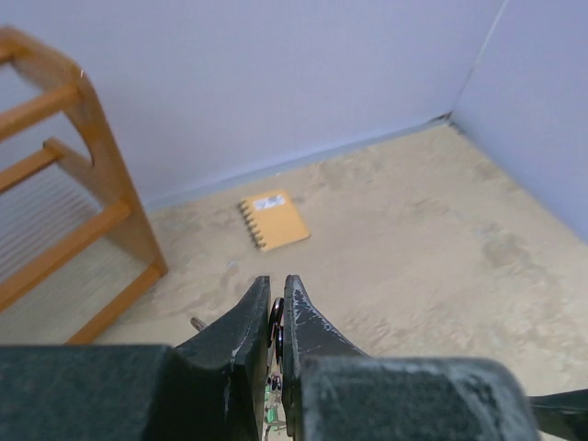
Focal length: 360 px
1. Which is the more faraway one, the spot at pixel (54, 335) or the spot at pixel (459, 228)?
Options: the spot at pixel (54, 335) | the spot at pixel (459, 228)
the spot at pixel (459, 228)
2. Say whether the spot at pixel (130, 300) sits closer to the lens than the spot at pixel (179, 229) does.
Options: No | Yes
Yes
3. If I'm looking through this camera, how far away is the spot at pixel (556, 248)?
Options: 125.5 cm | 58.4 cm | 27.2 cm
58.4 cm
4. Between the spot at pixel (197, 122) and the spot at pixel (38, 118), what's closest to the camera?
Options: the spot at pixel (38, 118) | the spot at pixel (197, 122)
the spot at pixel (38, 118)
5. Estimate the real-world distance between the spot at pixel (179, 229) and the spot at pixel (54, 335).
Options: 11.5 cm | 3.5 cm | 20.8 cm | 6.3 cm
20.8 cm
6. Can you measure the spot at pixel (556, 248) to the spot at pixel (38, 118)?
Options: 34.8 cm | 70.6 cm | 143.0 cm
70.6 cm
